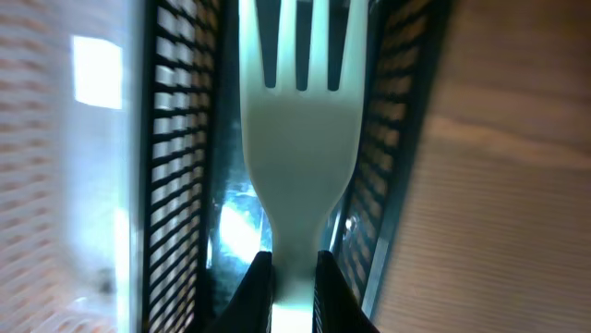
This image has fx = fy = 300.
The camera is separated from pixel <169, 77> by 0.144 m.
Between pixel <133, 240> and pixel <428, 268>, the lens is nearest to pixel <133, 240>.
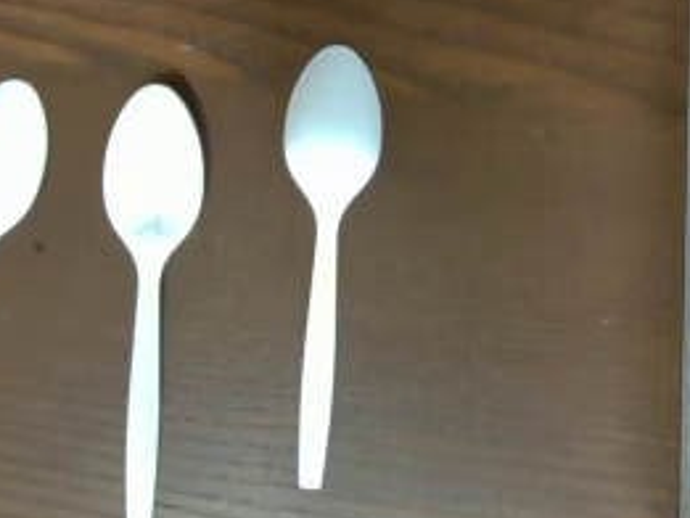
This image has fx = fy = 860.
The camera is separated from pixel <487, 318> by 0.330 m.
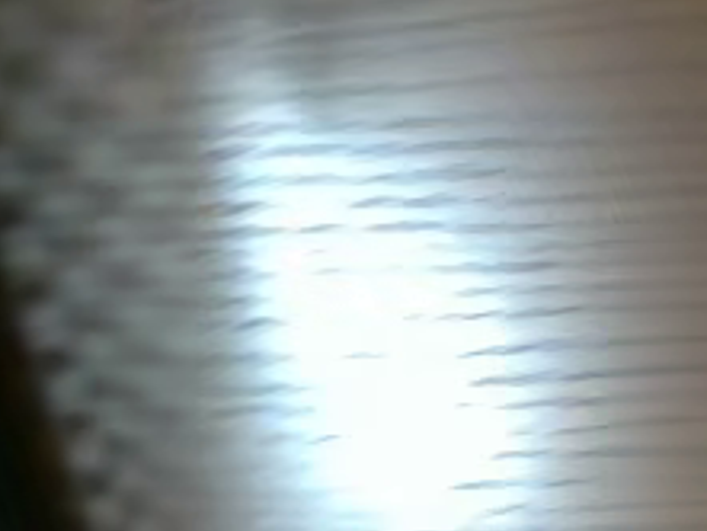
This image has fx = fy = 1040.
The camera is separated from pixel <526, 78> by 0.131 m.
